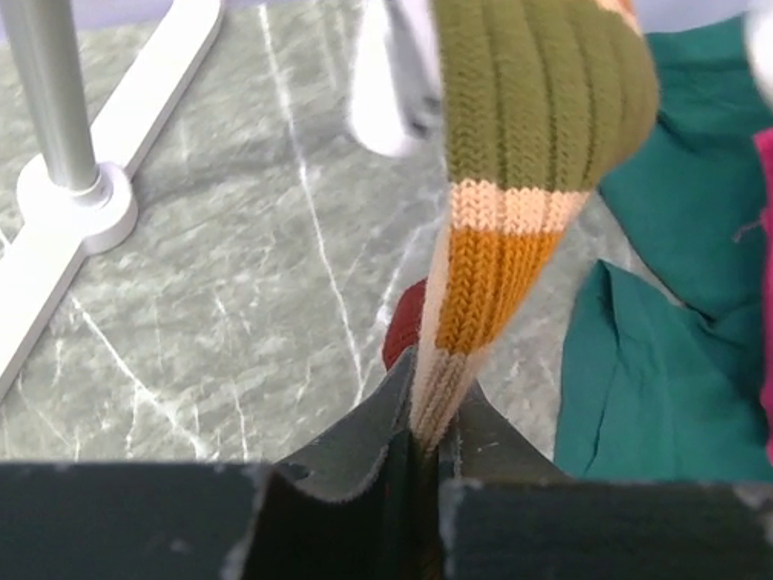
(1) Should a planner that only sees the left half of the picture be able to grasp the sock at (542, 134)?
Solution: no
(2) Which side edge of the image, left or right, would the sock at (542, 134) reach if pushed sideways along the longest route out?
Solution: left
